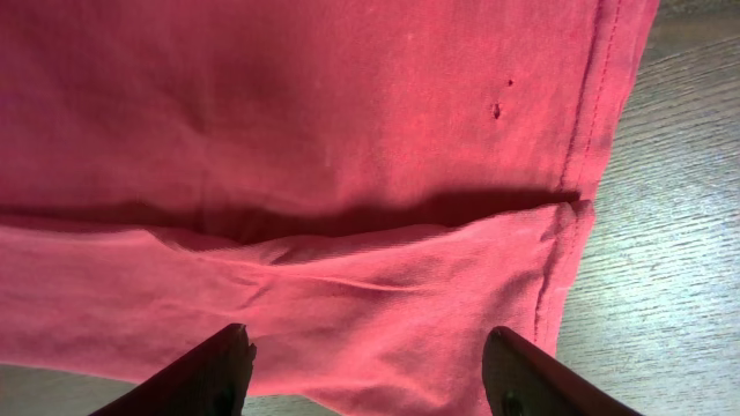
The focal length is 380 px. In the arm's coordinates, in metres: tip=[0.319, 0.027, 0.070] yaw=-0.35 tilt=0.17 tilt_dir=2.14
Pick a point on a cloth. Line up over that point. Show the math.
Cloth: at (304, 169)
Where the gripper would land: (390, 235)
Offset right in the picture ≈ -0.038 m
Offset up in the picture ≈ 0.026 m
Picture right, in the arm's axes = (cos(yaw), sin(yaw)) = (cos(-0.35), sin(-0.35)) = (0.939, -0.343)
Picture up, in the arm's axes = (-sin(yaw), cos(yaw)) = (0.343, 0.939)
Move = offset right * picture right + offset up * picture up = -0.038 * (0.939, -0.343) + 0.026 * (0.343, 0.939) = (-0.027, 0.037) m
New position = tip + move = (0.319, 0.027) + (-0.027, 0.037) = (0.292, 0.064) m
Distance to move = sqrt((-0.027)^2 + 0.037^2) = 0.046 m
Lined up already (within 0.02 m)? 0.046 >= 0.02, so no
